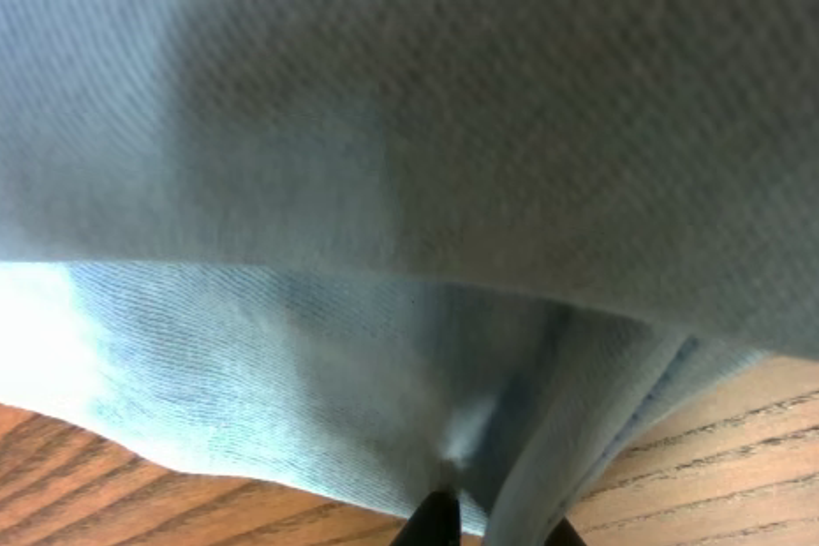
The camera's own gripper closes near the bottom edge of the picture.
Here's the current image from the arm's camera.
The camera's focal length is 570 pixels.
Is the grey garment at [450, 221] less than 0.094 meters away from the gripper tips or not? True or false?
true
